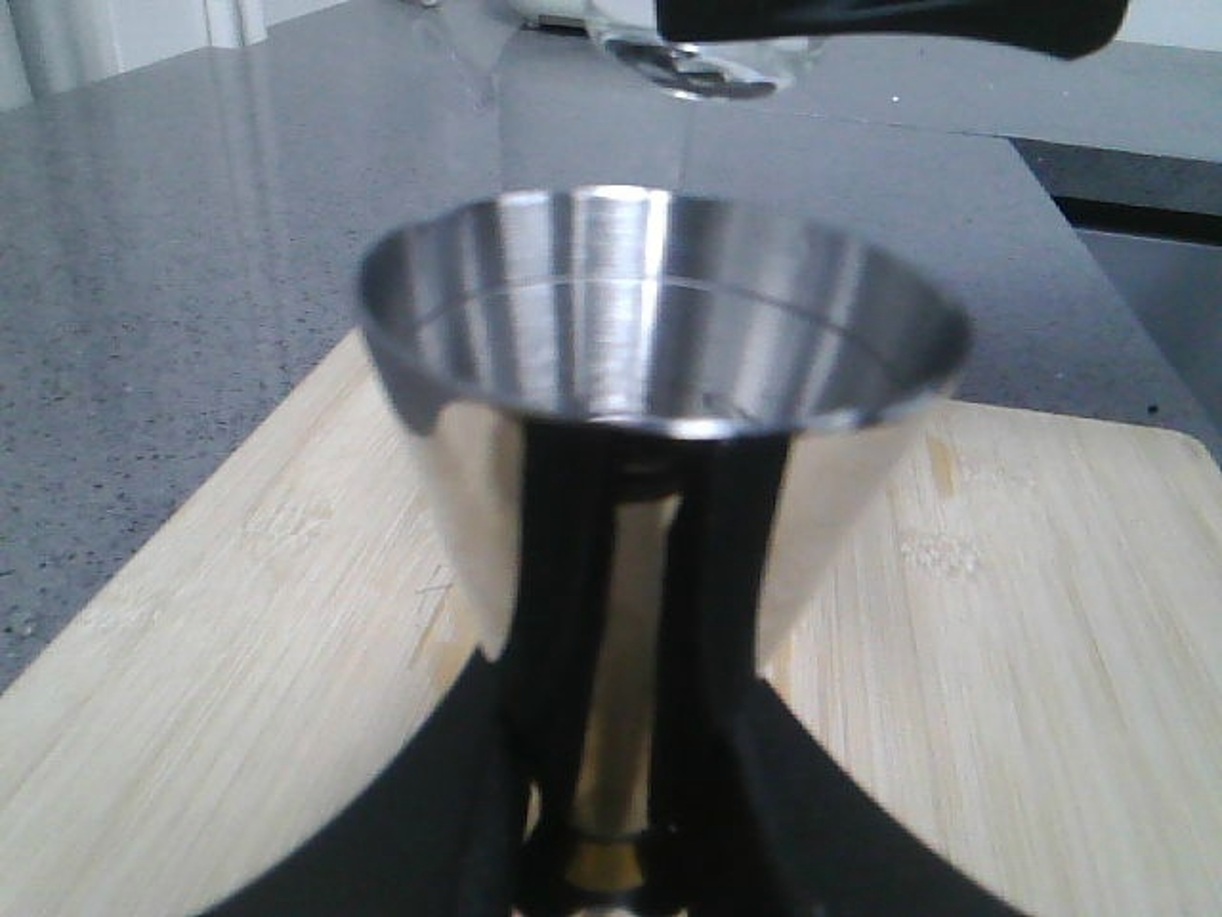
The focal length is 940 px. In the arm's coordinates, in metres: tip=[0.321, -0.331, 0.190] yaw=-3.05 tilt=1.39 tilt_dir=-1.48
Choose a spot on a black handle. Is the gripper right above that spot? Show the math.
Black handle: at (1033, 29)
Spot straight below the gripper: (608, 687)
Gap right in the image ≈ 0.065 m
Gap up in the image ≈ 0.078 m
Image right, in the arm's axes = (cos(yaw), sin(yaw)) = (cos(-3.05), sin(-3.05)) = (-0.996, -0.091)
Image up, in the arm's axes = (-sin(yaw), cos(yaw)) = (0.091, -0.996)
Move = gap right × image right + gap up × image up = 0.065 × (-0.996, -0.091) + 0.078 × (0.091, -0.996) = (-0.058, -0.084) m
New position = tip + move = (0.321, -0.331) + (-0.058, -0.084) = (0.263, -0.415) m
Length of the move = √((-0.058)² + (-0.084)²) = 0.102 m
Lined up (within 0.02 m)? 0.102 ≥ 0.02, so no
